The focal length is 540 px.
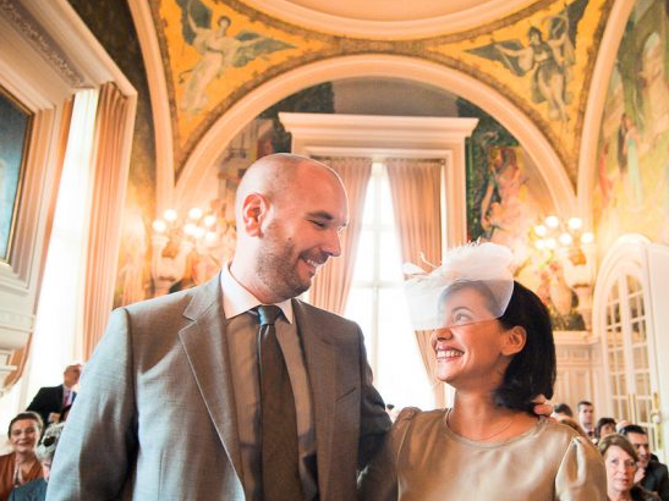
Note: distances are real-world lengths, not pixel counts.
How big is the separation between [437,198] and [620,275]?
3749mm

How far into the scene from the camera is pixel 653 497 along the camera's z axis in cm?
317

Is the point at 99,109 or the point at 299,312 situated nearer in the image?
the point at 299,312

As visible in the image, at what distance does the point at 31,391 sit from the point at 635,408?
7.59 m

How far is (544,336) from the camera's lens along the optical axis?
1.56 m

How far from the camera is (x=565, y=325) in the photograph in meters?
9.03

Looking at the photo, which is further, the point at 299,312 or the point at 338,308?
the point at 338,308

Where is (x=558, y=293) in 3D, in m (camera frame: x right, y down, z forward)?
(4.07, 0.79, 9.28)

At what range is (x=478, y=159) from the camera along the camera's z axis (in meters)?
10.2

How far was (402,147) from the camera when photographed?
34.2 feet

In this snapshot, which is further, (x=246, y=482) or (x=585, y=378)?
(x=585, y=378)

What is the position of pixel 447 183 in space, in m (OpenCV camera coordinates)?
(2.21, -1.27, 10.22)

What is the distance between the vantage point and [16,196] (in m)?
5.13

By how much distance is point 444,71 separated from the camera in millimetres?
10246

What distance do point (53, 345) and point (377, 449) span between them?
5.93m

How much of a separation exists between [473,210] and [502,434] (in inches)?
349

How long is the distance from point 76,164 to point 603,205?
26.3 ft

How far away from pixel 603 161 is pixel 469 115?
2707 millimetres

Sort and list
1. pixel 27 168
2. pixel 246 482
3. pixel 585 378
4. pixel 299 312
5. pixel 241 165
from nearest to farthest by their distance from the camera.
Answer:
1. pixel 246 482
2. pixel 299 312
3. pixel 27 168
4. pixel 585 378
5. pixel 241 165

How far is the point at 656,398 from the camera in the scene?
6338 mm

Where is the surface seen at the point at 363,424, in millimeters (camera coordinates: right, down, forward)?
(95, 528, 1592)

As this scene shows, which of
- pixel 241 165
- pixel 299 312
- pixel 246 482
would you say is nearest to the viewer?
pixel 246 482

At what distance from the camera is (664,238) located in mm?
6940
